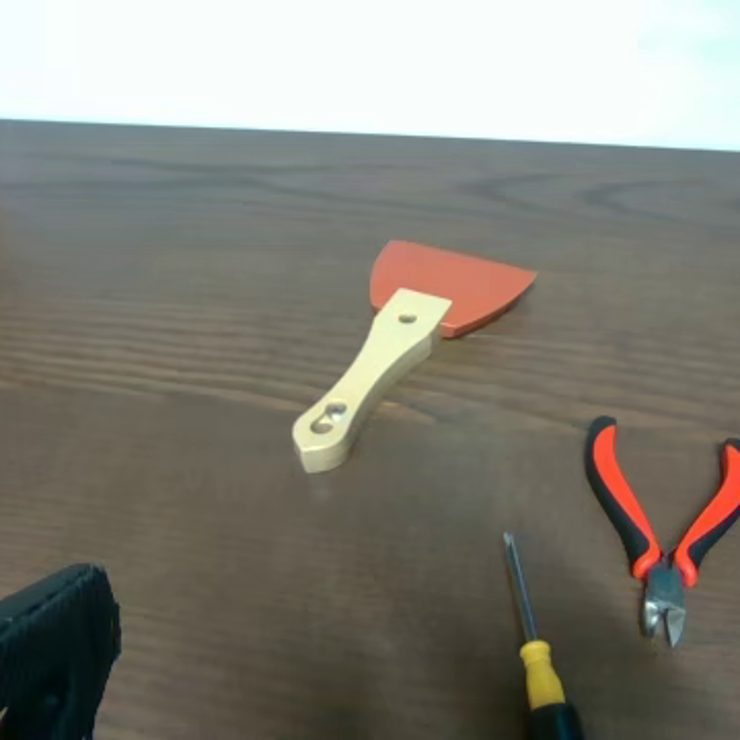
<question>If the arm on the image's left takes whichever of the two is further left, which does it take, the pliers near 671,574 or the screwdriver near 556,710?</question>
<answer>The screwdriver.</answer>
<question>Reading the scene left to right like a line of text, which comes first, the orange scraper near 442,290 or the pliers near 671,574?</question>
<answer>The orange scraper.</answer>
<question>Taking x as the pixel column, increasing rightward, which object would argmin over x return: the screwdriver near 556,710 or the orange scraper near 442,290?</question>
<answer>The orange scraper.</answer>
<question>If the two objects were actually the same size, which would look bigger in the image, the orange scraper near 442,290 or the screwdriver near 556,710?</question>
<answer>The screwdriver.</answer>
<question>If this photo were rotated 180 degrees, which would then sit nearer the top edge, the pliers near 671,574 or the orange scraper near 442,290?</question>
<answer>The pliers.</answer>
